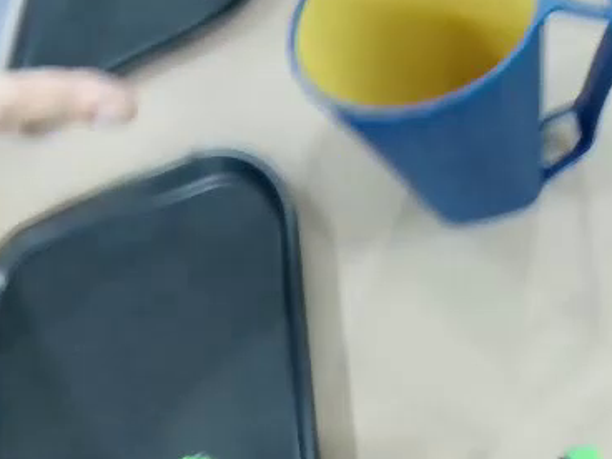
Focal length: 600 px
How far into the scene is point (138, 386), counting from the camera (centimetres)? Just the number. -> 30.9
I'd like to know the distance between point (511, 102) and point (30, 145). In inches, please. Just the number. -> 15.1
